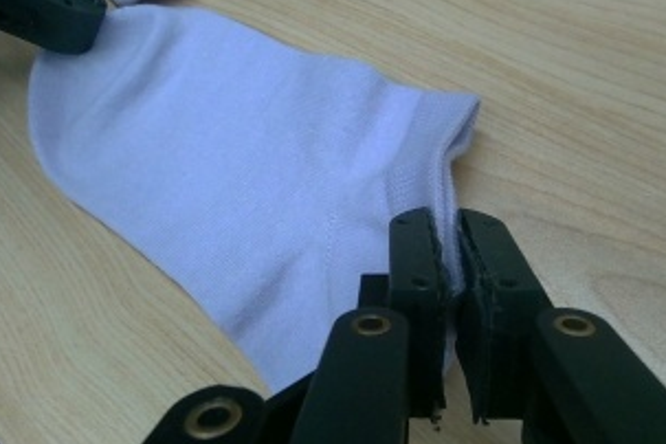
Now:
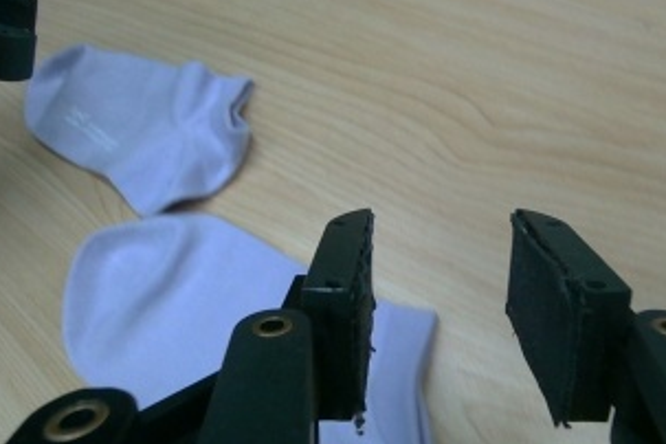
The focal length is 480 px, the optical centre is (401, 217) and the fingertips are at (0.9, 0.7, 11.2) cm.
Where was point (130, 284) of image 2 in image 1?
[102, 81]
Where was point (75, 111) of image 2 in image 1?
out of view
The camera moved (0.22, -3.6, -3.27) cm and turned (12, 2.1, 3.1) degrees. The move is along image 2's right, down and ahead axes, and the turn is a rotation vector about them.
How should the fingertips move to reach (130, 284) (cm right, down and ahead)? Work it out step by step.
Same point in image 1: (102, 81)
Lens distortion: small
Corrected for the turn = (102, 81) rotated by (-12, -2.1, -3.1) degrees = (83, 199)
Shift in y = 199 - 284 = -85 px
Pixels from centre = 199 - 217 = -18 px
Depth = (focal length * move down - pixels from centre * move ahead) / shift = (480 * (-3.6) - (-18) * (-3.27)) / (-85) = (-1728 - 58.86) / (-85) = -1786.86 / (-85) = 21.0 cm
Right of the camera = (x - centre x) * depth / focal length = (130 - 401) * 21.0 / 480 = -11.9 cm
Down from the camera = (y - centre y) * depth / focal length = (284 - 217) * 21.0 / 480 = 2.9 cm
Offset = (right, down, depth) - fingertips = (-11.9, 2.9, 21.0) - (0.9, 0.7, 11.2) = (-12.8, 2.2, 9.8) cm
Is that point where the fingertips would close? no
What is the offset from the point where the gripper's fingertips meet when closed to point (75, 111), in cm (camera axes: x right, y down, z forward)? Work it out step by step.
Same point in image 1: out of view, so can't triangulate
Depth by eye: about 27.7 cm
Right of the camera: about -19.0 cm
Down from the camera: about -6.2 cm
Offset = (right, down, depth) - fingertips = (-19.0, -6.2, 27.7) - (0.9, 0.7, 11.2) = (-19.9, -6.9, 16.5) cm
Is that point where the fingertips would close? no
